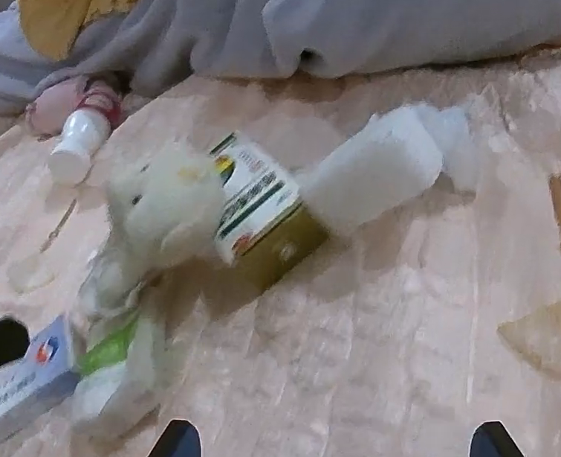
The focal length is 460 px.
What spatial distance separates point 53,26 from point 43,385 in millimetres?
404

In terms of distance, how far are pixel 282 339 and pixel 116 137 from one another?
291mm

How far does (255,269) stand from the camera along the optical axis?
0.221 m

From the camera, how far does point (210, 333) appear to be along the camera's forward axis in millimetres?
223

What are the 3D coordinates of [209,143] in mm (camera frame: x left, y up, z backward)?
(54, 66, -347)

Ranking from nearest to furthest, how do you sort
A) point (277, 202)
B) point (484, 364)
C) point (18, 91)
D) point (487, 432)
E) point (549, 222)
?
point (487, 432), point (484, 364), point (549, 222), point (277, 202), point (18, 91)

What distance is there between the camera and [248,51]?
0.336 meters

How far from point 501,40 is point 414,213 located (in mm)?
131

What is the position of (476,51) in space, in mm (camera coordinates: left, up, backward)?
(-115, 113, -250)

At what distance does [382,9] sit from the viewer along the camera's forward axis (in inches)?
8.91

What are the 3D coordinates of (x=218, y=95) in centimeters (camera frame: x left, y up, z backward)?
(5.3, 11.2, -37.3)

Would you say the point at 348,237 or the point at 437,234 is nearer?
the point at 437,234

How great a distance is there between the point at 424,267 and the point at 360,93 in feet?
0.511

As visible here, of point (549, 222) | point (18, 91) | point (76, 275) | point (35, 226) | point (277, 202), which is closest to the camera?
point (549, 222)

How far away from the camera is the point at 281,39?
259 mm

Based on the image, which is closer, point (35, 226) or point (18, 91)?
point (35, 226)

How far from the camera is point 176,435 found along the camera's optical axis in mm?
101

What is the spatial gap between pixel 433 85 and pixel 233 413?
0.217 meters

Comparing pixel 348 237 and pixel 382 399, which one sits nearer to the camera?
pixel 382 399

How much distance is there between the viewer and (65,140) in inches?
15.00

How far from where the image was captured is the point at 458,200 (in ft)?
0.678

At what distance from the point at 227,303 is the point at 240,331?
0.071 feet

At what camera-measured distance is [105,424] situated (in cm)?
18.6
